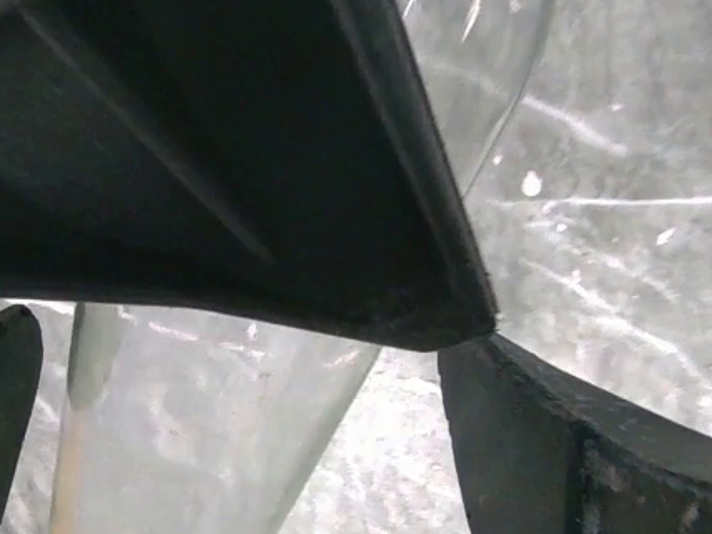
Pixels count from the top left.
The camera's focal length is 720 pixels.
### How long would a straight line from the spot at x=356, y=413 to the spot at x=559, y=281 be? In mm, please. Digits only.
102

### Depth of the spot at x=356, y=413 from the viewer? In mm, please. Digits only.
311

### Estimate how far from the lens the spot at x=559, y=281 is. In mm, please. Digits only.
268

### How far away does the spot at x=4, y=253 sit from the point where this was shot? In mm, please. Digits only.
77

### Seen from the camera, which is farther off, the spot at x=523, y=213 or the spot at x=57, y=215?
spot at x=523, y=213

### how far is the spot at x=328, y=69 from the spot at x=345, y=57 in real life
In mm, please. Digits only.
2

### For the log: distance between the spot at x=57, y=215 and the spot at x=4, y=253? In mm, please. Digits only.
8

